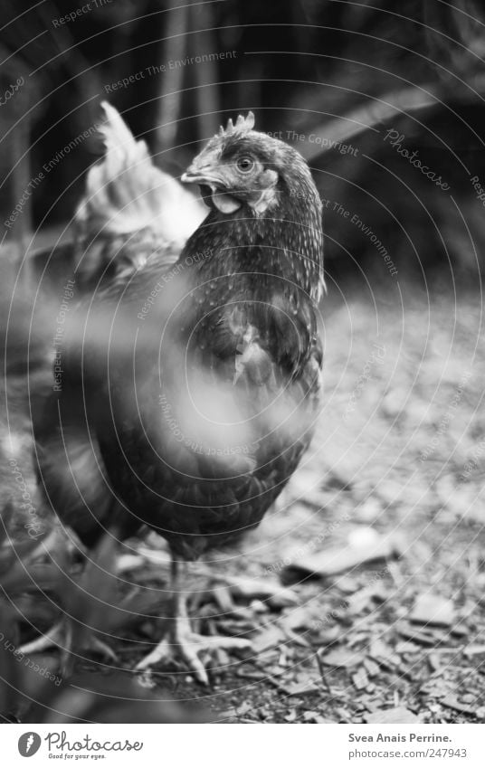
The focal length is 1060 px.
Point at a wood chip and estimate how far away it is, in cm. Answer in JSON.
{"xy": [347, 556], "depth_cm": 72.8}
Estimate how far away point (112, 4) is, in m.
0.691
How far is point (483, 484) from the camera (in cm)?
74.2
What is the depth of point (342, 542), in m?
0.730
